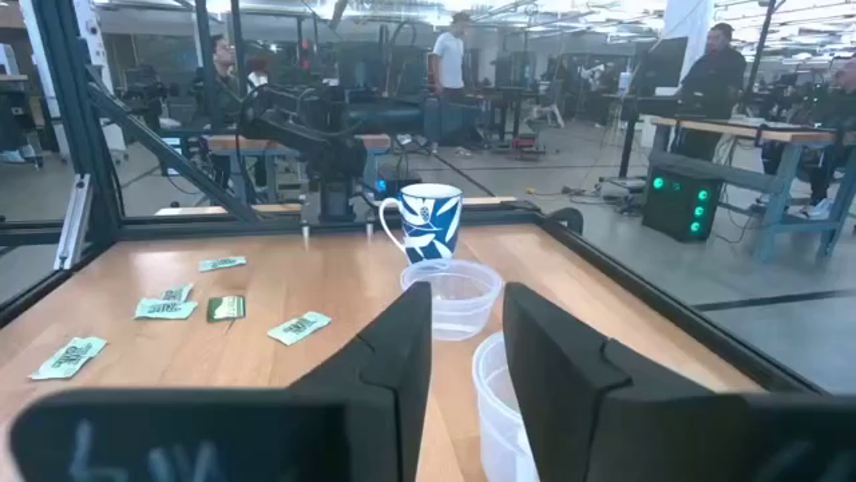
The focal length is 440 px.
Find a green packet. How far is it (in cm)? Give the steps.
Pixel: (228, 308)
Edges: (207, 308), (245, 308)
Size in the image = 245 − 207 = 38 px
Actual size ≈ 4.3 cm
Distance = focal length × actual size ÷ size in the image = 440 × 4.3 ÷ 38 = 49.8 cm
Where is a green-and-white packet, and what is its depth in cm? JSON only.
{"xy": [63, 363], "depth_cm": 39.0}
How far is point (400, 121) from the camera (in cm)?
63.9
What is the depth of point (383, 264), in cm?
62.3
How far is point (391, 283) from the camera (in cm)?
56.7
